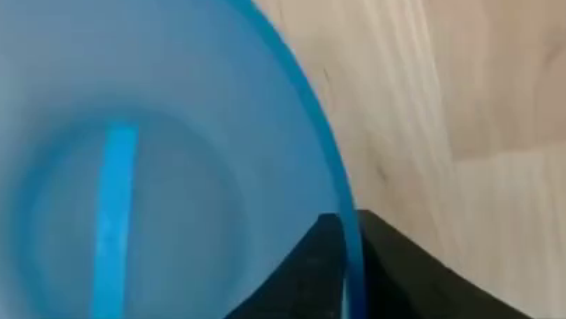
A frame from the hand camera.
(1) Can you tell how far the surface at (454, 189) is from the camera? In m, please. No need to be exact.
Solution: 0.14 m.
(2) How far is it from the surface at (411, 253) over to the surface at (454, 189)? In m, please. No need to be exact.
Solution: 0.07 m.
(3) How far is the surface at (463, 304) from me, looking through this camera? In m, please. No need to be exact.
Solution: 0.06 m.
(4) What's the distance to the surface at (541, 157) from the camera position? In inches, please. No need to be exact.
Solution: 5 in.
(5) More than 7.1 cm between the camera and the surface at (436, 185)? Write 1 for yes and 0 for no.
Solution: 1
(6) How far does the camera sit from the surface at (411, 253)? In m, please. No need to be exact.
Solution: 0.08 m.
